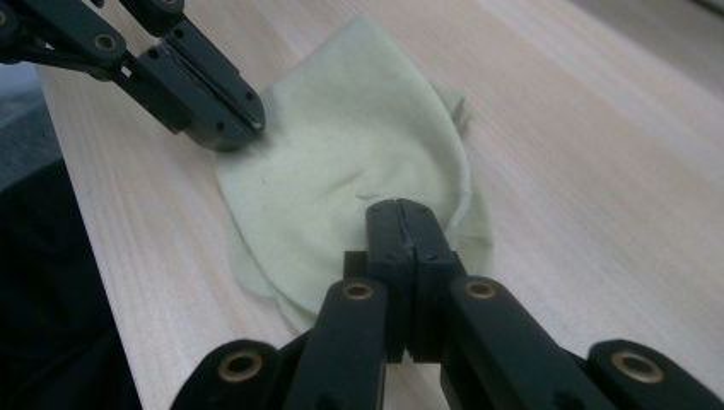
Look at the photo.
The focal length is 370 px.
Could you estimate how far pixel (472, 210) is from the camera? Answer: ~4.6 in
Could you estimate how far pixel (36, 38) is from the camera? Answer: ~4.0 in
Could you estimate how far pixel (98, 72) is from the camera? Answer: ~4.3 in
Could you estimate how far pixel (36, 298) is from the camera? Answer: ~8.5 in
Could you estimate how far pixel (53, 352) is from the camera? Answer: ~8.3 in
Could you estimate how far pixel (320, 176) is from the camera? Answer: ~5.0 in
